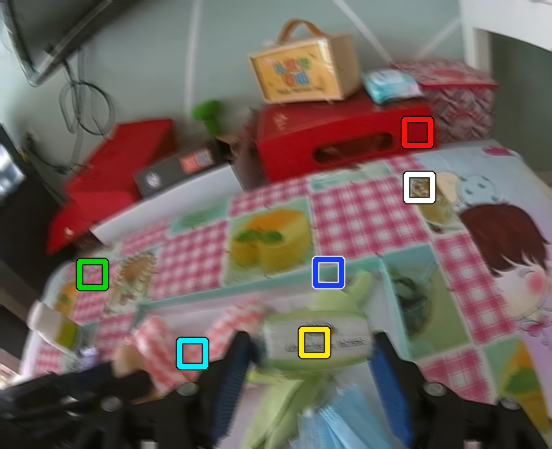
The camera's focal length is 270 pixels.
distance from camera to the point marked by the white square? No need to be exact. Roughly 311 millimeters from the viewpoint.
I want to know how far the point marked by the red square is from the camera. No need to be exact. Looks like 426 millimeters.
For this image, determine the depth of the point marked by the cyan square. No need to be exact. It's about 230 millimeters away.
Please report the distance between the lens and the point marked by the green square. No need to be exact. I'd say 457 millimeters.
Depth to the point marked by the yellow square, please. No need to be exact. It's 90 millimeters away.
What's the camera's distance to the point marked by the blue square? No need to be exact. Depth: 243 millimeters.
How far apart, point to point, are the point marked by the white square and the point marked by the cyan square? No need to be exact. About 328 millimeters.
